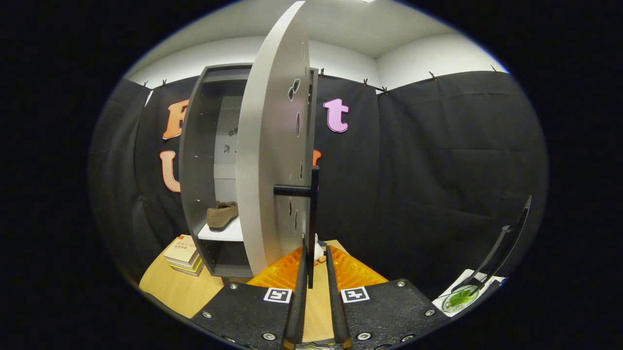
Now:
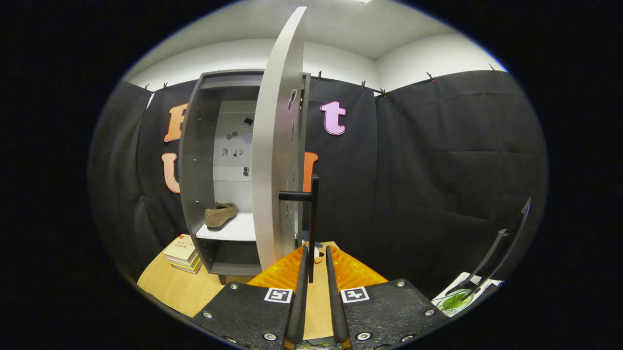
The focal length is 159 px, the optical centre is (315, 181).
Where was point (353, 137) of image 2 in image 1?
[356, 135]
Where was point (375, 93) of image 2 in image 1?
[377, 91]
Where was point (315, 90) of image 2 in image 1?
[320, 86]
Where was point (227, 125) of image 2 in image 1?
[228, 121]
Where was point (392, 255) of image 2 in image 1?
[395, 253]
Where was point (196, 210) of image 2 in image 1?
[198, 210]
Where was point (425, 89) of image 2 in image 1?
[427, 88]
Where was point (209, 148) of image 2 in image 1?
[210, 144]
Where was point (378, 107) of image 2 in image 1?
[380, 105]
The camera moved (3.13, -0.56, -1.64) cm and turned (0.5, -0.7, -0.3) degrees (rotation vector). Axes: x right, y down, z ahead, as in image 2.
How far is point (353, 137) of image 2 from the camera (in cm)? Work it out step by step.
Same point in image 1: (356, 135)
Lens distortion: too large to triangulate
Depth by eye ≈ 109.4 cm
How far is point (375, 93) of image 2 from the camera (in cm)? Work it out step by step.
Same point in image 1: (377, 91)
Lens distortion: too large to triangulate
Depth by eye ≈ 114.0 cm
